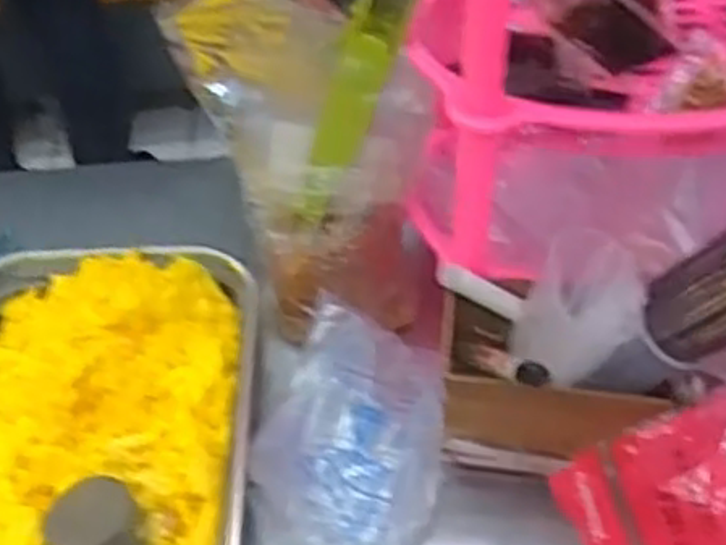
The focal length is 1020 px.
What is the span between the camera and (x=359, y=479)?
2.059ft

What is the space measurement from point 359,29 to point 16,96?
133.9 centimetres

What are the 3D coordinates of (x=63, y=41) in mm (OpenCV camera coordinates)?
(-528, -408, 1789)

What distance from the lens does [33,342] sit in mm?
666

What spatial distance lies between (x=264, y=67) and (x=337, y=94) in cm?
5.1

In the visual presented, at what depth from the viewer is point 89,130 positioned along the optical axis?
1904 millimetres

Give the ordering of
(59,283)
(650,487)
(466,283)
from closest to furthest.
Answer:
(650,487) < (466,283) < (59,283)

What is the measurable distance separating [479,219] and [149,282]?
0.222 metres

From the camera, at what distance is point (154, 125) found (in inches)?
76.02

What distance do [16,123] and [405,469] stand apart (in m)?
1.450

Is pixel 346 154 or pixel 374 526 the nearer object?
pixel 374 526

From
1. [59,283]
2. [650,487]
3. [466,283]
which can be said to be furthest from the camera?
[59,283]

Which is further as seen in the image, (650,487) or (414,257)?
(414,257)

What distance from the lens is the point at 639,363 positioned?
0.570 metres

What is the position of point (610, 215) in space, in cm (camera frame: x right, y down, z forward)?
(17.4, -4.0, 72.9)

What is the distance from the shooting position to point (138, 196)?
34.05 inches

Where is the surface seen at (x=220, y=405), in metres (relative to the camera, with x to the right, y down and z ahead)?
(-0.089, 0.083, 0.633)

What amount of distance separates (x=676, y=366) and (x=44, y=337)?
0.395 metres

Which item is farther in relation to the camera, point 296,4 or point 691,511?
point 296,4

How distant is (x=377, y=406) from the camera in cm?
65.5

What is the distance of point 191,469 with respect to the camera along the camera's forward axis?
59.1 centimetres

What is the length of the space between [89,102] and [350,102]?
1337 mm

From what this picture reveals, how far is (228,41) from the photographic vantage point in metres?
0.652
